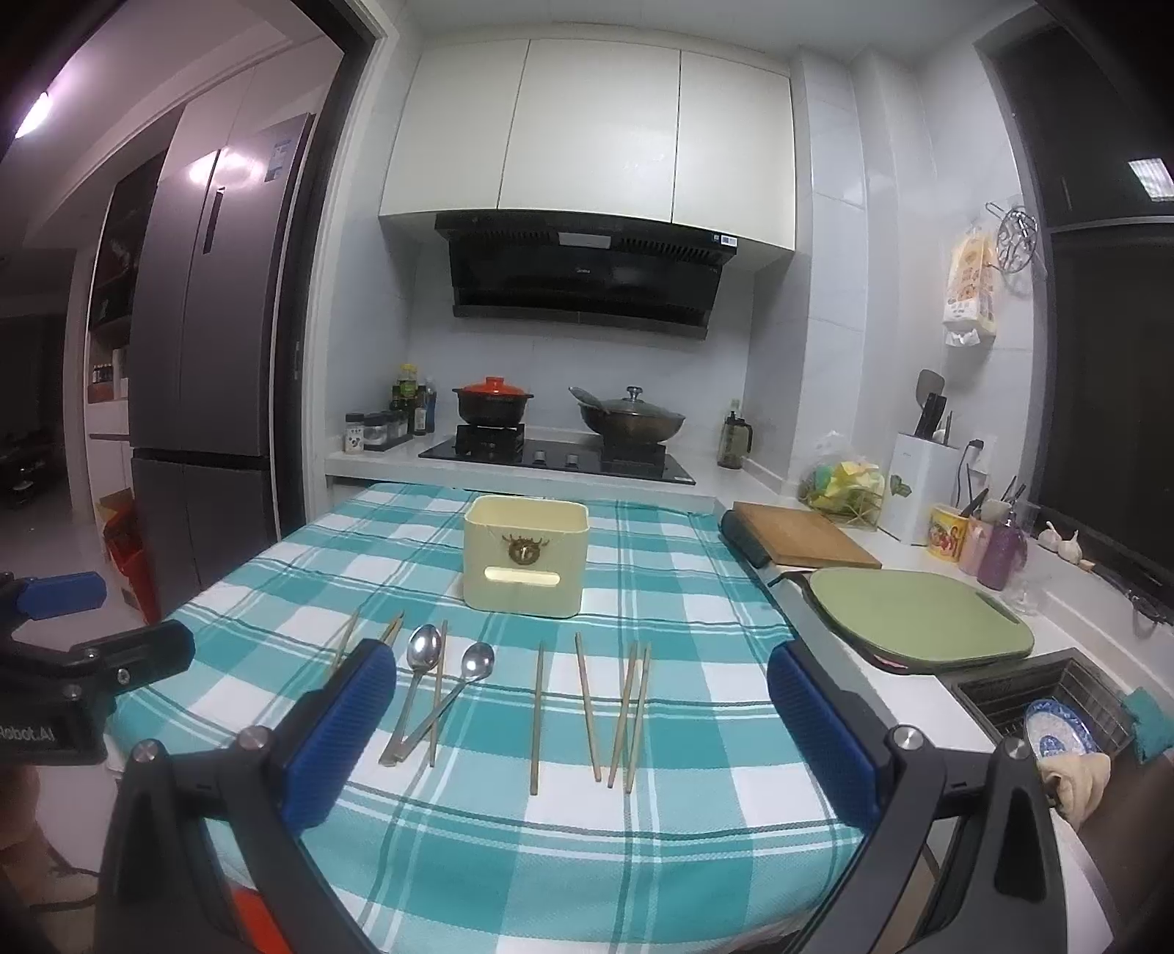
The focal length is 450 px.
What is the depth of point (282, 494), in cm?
103.0
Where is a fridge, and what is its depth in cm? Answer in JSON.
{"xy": [246, 220], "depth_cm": 82.5}
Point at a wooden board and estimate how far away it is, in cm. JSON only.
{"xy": [797, 538], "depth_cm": 74.1}
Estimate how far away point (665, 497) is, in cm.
107.8
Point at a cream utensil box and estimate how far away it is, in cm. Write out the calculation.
Location: (523, 548)
Edges: (463, 550), (586, 561)
Size in the image = sqrt((586 - 463)**2 + (561 - 550)**2) = 123 px
Real size ~ 15.6 cm
Depth = focal length * real size / size in the image = 450 * 15.6 / 123 = 57.1 cm
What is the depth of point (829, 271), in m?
0.968
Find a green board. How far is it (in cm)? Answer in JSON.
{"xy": [919, 621], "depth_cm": 47.0}
